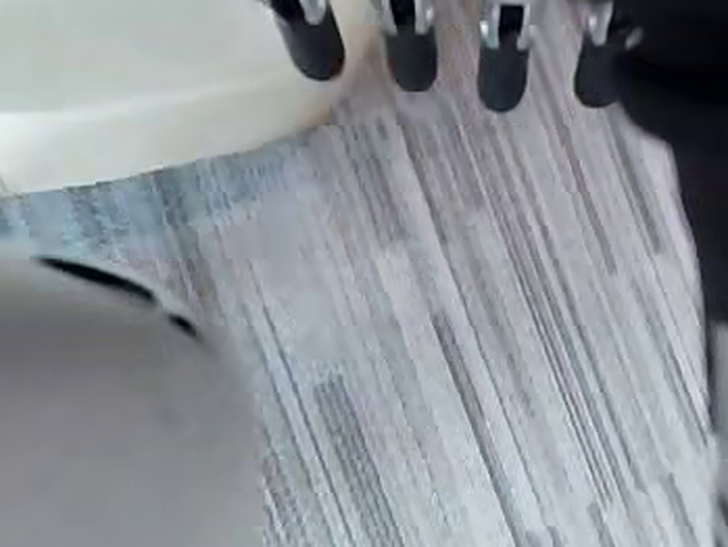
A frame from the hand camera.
Depth estimate for the spot at pixel (x=595, y=186), please. I need it in inches.
Answer:
25.3
Find the distance between the spot at pixel (x=595, y=186) and the spot at pixel (x=349, y=239). I need it in inches.
Answer:
10.6
is the camera less than 10 in away from the spot at pixel (x=528, y=349)
Answer:
Nope
